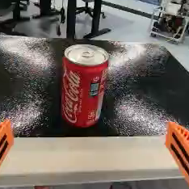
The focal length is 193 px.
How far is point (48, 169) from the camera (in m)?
0.225
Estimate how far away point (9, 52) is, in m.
0.453
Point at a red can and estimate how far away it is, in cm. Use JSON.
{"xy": [85, 95], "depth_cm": 24.2}
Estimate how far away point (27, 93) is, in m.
0.342
